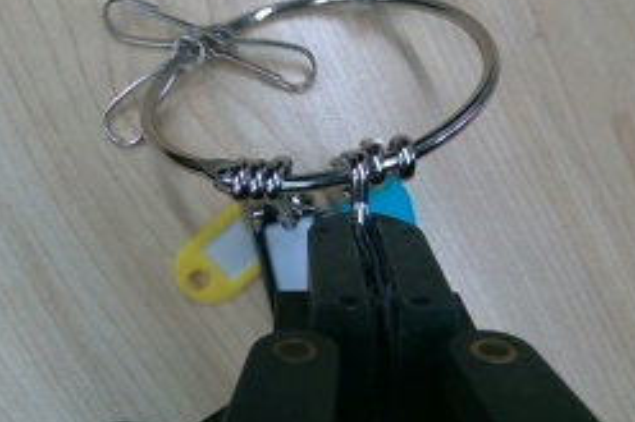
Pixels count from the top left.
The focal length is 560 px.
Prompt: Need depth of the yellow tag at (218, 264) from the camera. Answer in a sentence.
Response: The camera is separated from the yellow tag at (218, 264) by 16.7 centimetres.

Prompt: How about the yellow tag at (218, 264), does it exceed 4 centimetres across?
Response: no

